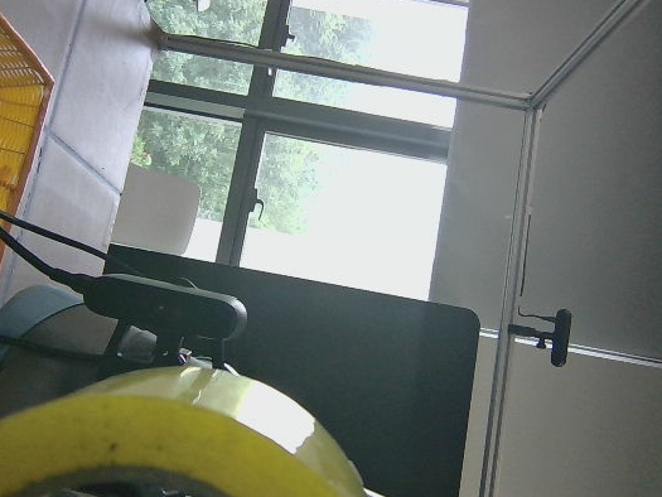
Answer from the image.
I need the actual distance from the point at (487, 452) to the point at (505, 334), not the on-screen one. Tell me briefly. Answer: My estimate is 9.9 inches.
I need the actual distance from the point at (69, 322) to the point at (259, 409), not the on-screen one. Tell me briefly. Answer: My estimate is 12.7 inches.
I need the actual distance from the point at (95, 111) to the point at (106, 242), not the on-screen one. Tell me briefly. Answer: My estimate is 12.5 inches.
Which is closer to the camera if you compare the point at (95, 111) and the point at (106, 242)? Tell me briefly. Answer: The point at (95, 111), it seems.
